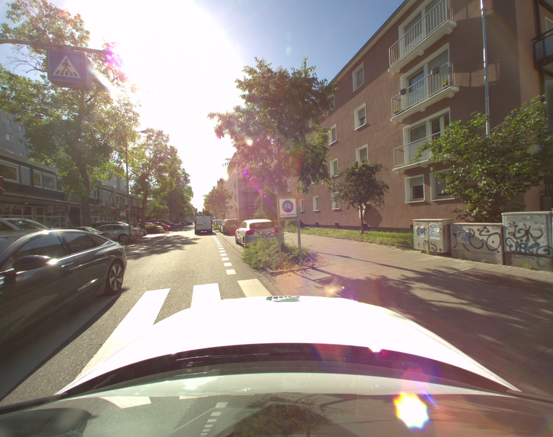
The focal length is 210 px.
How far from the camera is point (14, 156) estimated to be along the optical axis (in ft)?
54.0

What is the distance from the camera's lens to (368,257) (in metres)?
6.85

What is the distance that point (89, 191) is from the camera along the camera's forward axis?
1356 centimetres

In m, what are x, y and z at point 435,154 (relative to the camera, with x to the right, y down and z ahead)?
(4.96, -1.99, 6.60)

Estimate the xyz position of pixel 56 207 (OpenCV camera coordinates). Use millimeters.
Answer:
(-21391, -945, 19767)

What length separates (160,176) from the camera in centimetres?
2681

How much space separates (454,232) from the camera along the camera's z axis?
20.3 ft

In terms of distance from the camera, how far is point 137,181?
26.5 meters

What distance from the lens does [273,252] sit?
681cm

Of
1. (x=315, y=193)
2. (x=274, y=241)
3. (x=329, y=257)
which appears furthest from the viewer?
(x=315, y=193)

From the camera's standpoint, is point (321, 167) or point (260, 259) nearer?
point (260, 259)

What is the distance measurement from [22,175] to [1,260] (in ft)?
78.5

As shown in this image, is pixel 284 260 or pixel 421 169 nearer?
pixel 284 260

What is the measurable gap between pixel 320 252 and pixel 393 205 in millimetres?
7029

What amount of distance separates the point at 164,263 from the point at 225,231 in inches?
478

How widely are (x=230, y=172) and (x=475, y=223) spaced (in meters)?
8.84

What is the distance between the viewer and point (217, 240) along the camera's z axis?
14968 mm

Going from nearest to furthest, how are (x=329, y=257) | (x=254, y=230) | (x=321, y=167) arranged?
1. (x=329, y=257)
2. (x=321, y=167)
3. (x=254, y=230)

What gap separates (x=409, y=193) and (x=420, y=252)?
5784mm

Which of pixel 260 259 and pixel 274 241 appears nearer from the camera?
pixel 260 259

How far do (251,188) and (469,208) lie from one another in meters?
40.4

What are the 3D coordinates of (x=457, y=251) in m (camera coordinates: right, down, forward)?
(5.26, 1.00, 6.15)

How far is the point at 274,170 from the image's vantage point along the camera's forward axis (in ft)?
23.8
